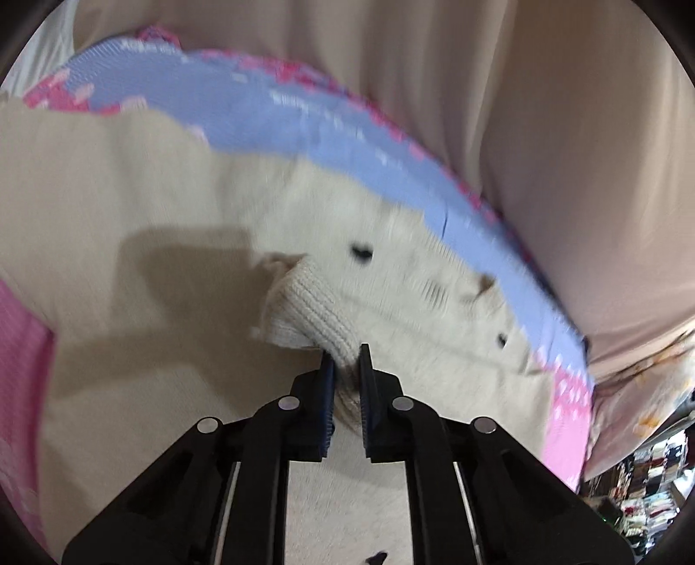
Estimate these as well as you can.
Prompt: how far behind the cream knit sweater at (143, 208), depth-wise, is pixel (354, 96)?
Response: 23.1 cm

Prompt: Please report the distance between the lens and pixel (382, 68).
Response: 29.4 cm

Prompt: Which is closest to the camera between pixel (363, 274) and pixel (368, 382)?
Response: Pixel (368, 382)

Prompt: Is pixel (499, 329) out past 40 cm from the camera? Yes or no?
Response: No

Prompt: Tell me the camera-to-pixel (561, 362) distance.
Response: 40.8 cm

